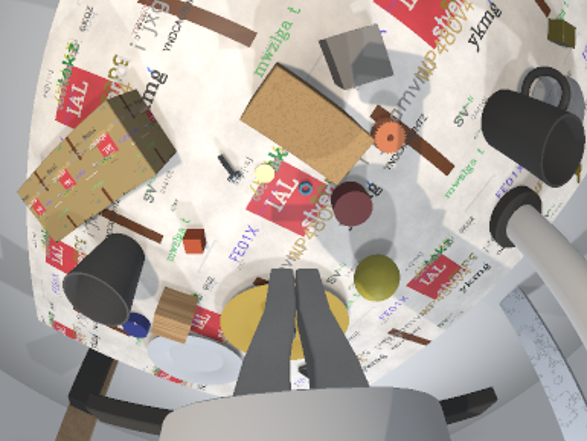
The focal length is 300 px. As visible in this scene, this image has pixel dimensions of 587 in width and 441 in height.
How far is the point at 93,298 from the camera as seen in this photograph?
0.980 feet

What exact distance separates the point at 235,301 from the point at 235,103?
0.246 meters

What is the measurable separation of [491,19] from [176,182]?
383mm

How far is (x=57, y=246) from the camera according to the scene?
0.333m

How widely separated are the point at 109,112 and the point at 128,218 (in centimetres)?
15.9

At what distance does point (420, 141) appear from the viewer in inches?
11.09

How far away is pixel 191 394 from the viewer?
192.6 cm

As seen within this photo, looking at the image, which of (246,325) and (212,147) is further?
(246,325)

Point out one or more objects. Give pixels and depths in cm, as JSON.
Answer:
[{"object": "box", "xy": [307, 124], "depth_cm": 17.5}, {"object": "coin", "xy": [264, 173], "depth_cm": 29.3}, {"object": "cube", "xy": [194, 241], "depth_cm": 31.1}, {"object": "gear", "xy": [392, 141], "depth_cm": 26.6}, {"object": "nut", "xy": [308, 189], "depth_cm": 30.4}, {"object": "block", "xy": [357, 57], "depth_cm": 19.9}]

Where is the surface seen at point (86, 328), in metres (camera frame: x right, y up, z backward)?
(-0.393, -0.209, -0.439)

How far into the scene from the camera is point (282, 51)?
23.2 centimetres

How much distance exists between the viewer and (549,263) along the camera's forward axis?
0.784 feet

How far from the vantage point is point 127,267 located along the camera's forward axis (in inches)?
11.47

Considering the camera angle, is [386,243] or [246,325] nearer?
[386,243]

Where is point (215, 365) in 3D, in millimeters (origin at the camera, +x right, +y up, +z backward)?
(-138, -267, -484)

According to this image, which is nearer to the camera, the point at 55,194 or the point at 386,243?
the point at 55,194

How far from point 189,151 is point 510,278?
1.792 meters

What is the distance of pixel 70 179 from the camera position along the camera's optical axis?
21.9cm
